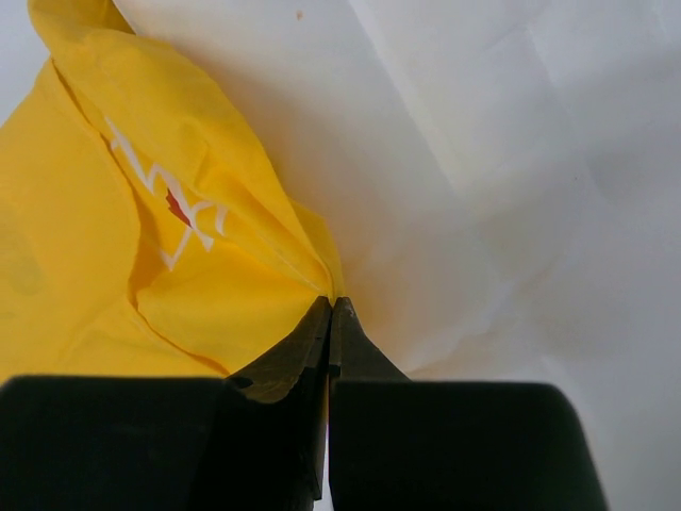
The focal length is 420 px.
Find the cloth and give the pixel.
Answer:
(161, 267)

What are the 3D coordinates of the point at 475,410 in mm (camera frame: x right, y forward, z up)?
(10, 32, -12)

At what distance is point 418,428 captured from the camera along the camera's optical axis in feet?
0.103

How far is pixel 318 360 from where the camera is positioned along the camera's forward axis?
0.092 metres

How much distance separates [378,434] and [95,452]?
21mm

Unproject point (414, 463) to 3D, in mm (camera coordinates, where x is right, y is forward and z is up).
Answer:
(5, 30, -15)

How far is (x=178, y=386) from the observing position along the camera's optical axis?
3.5 centimetres

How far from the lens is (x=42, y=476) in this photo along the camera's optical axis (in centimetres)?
3.0

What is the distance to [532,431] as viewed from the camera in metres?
0.031

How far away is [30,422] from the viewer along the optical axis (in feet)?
0.105

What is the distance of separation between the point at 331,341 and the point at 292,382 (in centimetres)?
2.9

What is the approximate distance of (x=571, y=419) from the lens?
32 millimetres

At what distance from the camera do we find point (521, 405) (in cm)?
3.3
